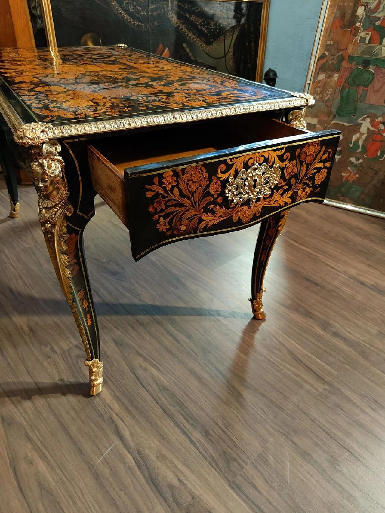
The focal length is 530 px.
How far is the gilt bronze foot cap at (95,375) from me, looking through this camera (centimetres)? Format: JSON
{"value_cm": 157.6}
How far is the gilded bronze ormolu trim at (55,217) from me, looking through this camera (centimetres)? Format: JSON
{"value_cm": 127.6}
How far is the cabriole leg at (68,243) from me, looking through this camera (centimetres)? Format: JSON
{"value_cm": 133.4}
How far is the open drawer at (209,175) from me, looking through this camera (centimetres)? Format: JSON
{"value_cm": 122.3}
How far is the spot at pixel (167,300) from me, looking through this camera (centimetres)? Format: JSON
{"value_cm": 195.6}
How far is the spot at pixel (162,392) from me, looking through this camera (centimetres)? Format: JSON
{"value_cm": 160.0}
